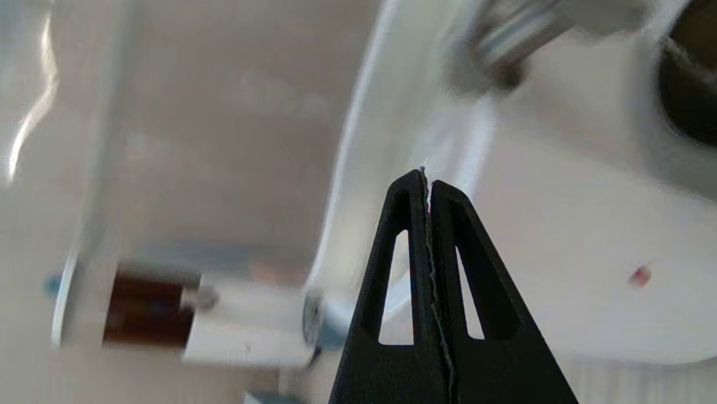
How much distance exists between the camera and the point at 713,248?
248 millimetres

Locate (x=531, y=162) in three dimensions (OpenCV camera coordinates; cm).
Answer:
(7.1, -1.6, 20.6)

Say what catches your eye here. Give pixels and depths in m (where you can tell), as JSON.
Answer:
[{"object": "dark-liquid dispenser", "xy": [187, 314]}, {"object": "tap", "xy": [540, 1], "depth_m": 0.179}]

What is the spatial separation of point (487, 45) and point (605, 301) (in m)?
0.141

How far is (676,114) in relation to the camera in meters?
0.220

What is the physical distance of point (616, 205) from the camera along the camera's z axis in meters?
0.224

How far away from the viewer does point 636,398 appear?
364 millimetres

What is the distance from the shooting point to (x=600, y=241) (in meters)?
0.227

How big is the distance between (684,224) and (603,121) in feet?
0.230

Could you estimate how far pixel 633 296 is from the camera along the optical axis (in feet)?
0.814

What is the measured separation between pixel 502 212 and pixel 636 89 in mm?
93

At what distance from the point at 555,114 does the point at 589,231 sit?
2.21 inches

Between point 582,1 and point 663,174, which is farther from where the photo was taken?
point 663,174

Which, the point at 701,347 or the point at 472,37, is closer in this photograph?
the point at 472,37

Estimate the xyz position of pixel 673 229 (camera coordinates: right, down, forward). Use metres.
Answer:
(0.152, 0.013, 0.238)

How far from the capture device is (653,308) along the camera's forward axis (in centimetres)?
25.6

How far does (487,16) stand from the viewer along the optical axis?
0.590 ft
